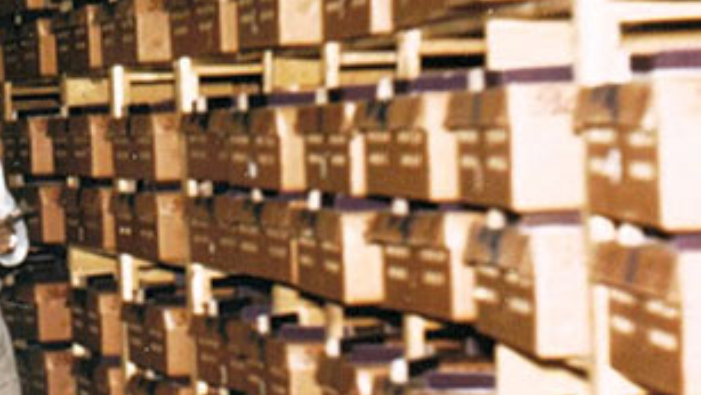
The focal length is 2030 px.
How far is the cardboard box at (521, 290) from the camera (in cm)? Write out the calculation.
Endpoints: (537, 219), (537, 359)
Real size: about 19.3 cm
Size in the image = 359 - 219 = 140 px
Depth = focal length * real size / size in the image = 2030 * 19.3 / 140 = 279.9 cm
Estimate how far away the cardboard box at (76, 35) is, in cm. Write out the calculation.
Endpoints: (79, 4), (79, 76)
Real size: about 18.4 cm
Size in the image = 76 - 4 = 72 px
Depth = focal length * real size / size in the image = 2030 * 18.4 / 72 = 518.8 cm
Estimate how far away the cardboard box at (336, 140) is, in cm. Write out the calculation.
Endpoints: (332, 98), (332, 196)
Real size: about 17.7 cm
Size in the image = 196 - 98 = 98 px
Depth = focal length * real size / size in the image = 2030 * 17.7 / 98 = 366.6 cm
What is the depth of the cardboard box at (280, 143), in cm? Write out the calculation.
Endpoints: (273, 103), (281, 193)
Real size: about 18.0 cm
Size in the image = sqrt((281 - 273)^2 + (193 - 103)^2) = 90 px
Depth = focal length * real size / size in the image = 2030 * 18.0 / 90 = 406.0 cm
